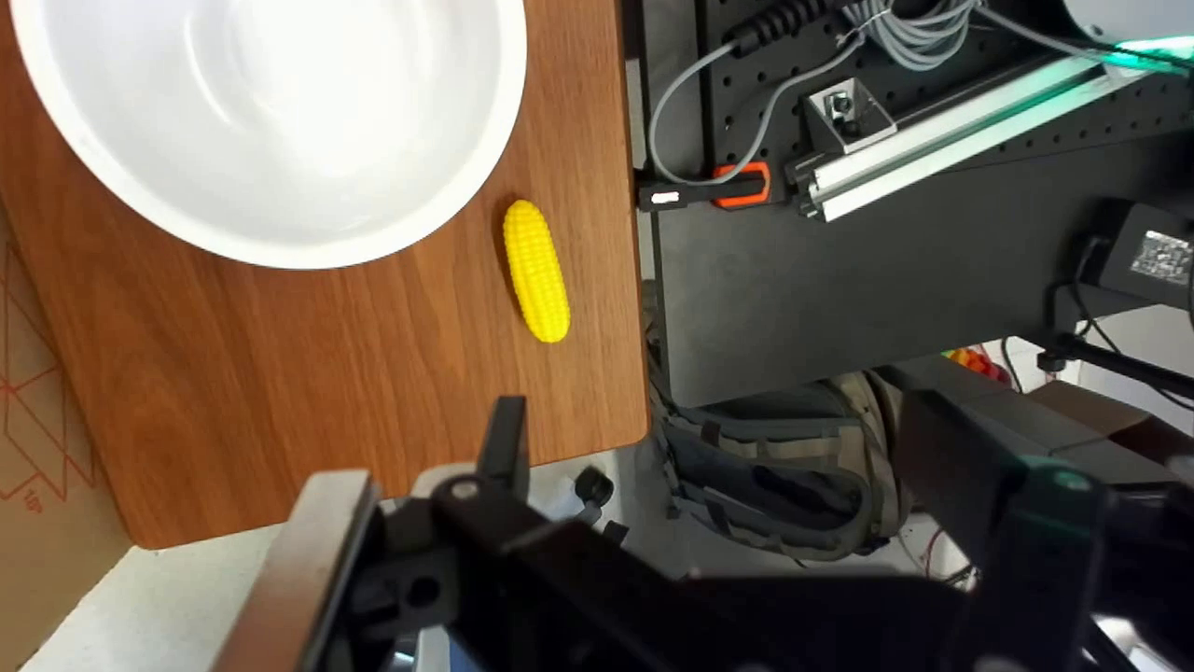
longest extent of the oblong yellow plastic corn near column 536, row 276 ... 8.9 centimeters.
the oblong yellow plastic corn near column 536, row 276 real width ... 3.0 centimeters.
